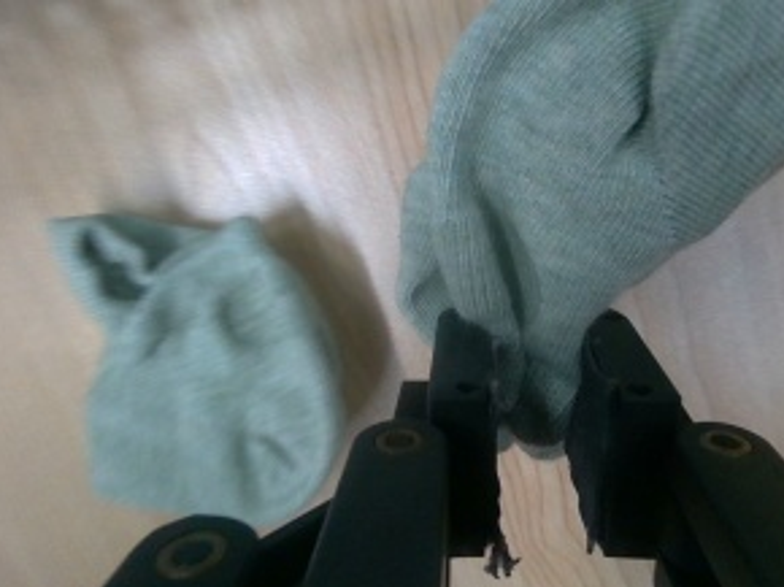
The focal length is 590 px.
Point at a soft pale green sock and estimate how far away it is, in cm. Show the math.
Location: (214, 398)
Opposite edges: (95, 383), (330, 344)
Size in pixels = √((330 − 95)² + (383 − 344)²) = 238 px
True size ≈ 6.2 cm
Depth = focal length × true size / size in pixels = 590 × 6.2 / 238 = 15.4 cm
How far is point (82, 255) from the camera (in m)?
0.13
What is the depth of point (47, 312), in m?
0.16
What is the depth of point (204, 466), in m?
0.15
